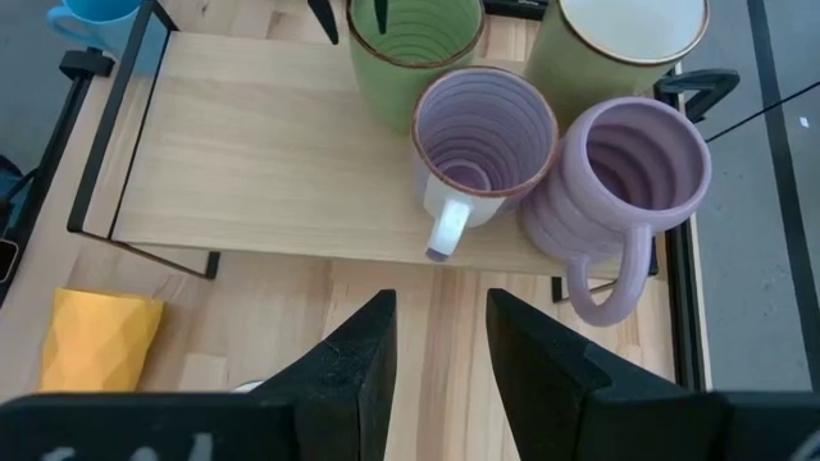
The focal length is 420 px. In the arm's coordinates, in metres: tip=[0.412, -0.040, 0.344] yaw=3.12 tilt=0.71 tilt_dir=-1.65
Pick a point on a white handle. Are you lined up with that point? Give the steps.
White handle: at (451, 222)
Where the gripper would land if lowered vertically: (407, 353)
Error right in the image ≈ 0.022 m
Error up in the image ≈ 0.068 m
Image right, in the arm's axes = (cos(yaw), sin(yaw)) = (cos(3.12), sin(3.12)) = (-1.000, 0.022)
Image up, in the arm's axes = (-sin(yaw), cos(yaw)) = (-0.022, -1.000)
Move = error right × image right + error up × image up = 0.022 × (-1.000, 0.022) + 0.068 × (-0.022, -1.000) = (-0.023, -0.068) m
New position = tip + move = (0.412, -0.040) + (-0.023, -0.068) = (0.389, -0.108) m
Distance to move = √((-0.023)² + (-0.068)²) = 0.072 m
Lined up (within 0.02 m)? 0.072 ≥ 0.02, so no
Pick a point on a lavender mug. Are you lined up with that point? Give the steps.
Lavender mug: at (645, 168)
Where the gripper would land if lowered vertically: (407, 353)
Error right in the image ≈ 0.157 m
Error up in the image ≈ 0.114 m
Image right, in the arm's axes = (cos(yaw), sin(yaw)) = (cos(3.12), sin(3.12)) = (-1.000, 0.022)
Image up, in the arm's axes = (-sin(yaw), cos(yaw)) = (-0.022, -1.000)
Move = error right × image right + error up × image up = 0.157 × (-1.000, 0.022) + 0.114 × (-0.022, -1.000) = (-0.160, -0.111) m
New position = tip + move = (0.412, -0.040) + (-0.160, -0.111) = (0.252, -0.151) m
Distance to move = √((-0.160)² + (-0.111)²) = 0.195 m
Lined up (within 0.02 m)? 0.195 ≥ 0.02, so no
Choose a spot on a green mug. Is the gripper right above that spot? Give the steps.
Green mug: at (417, 21)
Where the gripper would land if lowered vertically: (407, 353)
Error right in the image ≈ 0.001 m
Error up in the image ≈ 0.210 m
Image right, in the arm's axes = (cos(yaw), sin(yaw)) = (cos(3.12), sin(3.12)) = (-1.000, 0.022)
Image up, in the arm's axes = (-sin(yaw), cos(yaw)) = (-0.022, -1.000)
Move = error right × image right + error up × image up = 0.001 × (-1.000, 0.022) + 0.210 × (-0.022, -1.000) = (-0.006, -0.210) m
New position = tip + move = (0.412, -0.040) + (-0.006, -0.210) = (0.406, -0.250) m
Distance to move = √((-0.006)² + (-0.210)²) = 0.210 m
Lined up (within 0.02 m)? 0.210 ≥ 0.02, so no
